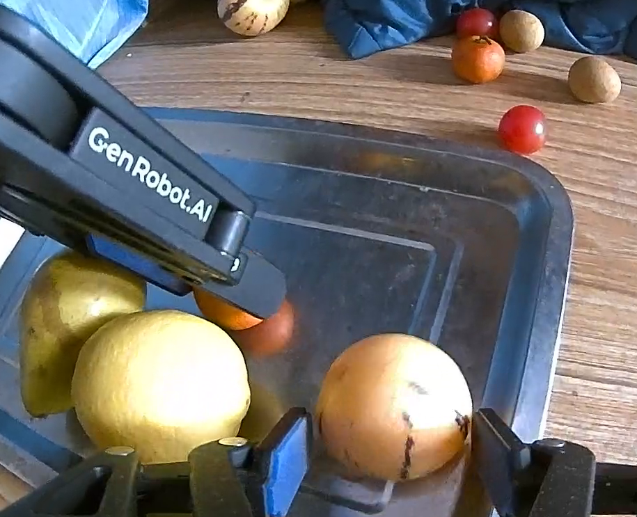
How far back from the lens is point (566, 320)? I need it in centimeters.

18 cm

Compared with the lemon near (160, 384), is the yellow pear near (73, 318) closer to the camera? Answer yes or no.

No

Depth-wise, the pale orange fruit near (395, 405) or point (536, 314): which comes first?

The pale orange fruit near (395, 405)

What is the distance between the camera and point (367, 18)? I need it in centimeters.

30 cm

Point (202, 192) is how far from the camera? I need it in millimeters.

104 mm

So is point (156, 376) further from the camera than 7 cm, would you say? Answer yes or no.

Yes

